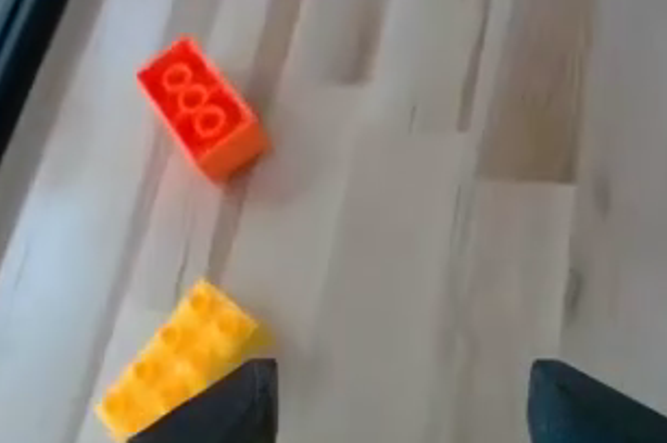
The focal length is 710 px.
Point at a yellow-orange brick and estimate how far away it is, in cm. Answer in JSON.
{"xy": [207, 339], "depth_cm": 26.1}
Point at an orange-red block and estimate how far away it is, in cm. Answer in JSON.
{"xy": [207, 116], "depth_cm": 30.2}
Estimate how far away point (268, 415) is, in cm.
9.3
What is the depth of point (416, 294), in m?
0.27
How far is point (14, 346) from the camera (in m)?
0.31
